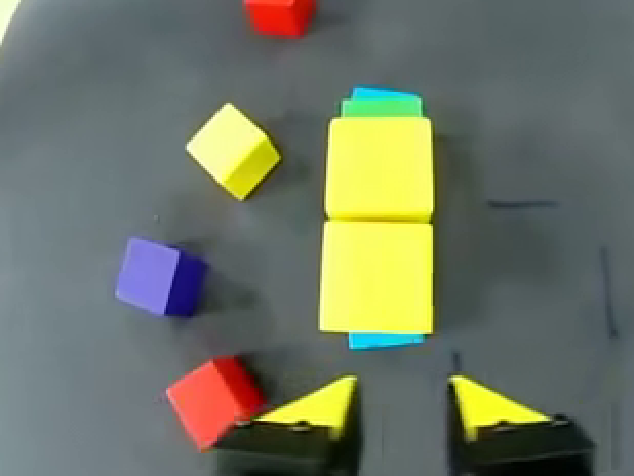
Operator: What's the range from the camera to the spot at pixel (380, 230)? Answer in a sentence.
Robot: The spot at pixel (380, 230) lies at roughly 11 cm from the camera.
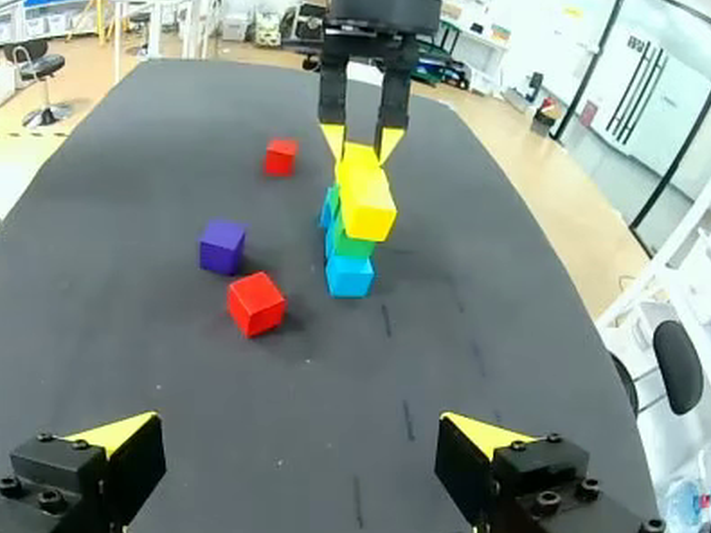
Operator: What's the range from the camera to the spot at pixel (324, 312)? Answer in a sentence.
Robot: The spot at pixel (324, 312) lies at roughly 30 cm from the camera.
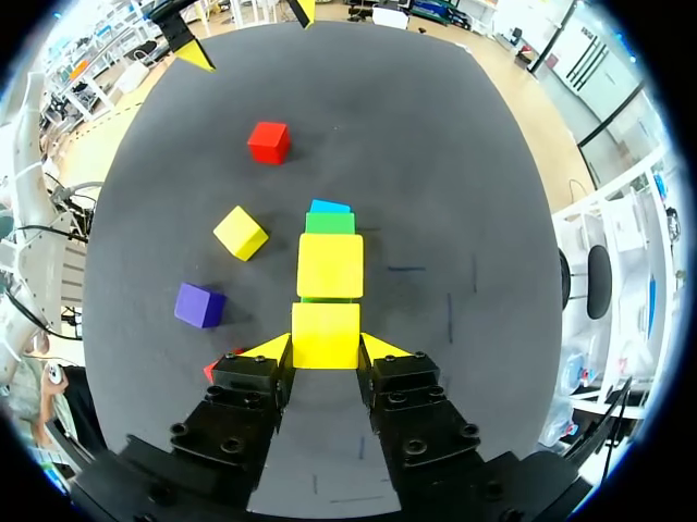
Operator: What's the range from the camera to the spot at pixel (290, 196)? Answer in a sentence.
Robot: The spot at pixel (290, 196) lies at roughly 21 cm from the camera.
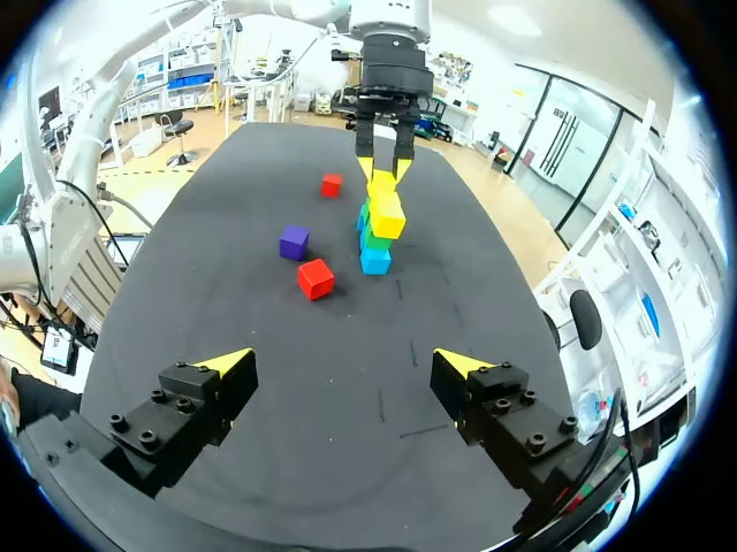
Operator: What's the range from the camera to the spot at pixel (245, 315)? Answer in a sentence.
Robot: The spot at pixel (245, 315) lies at roughly 24 cm from the camera.
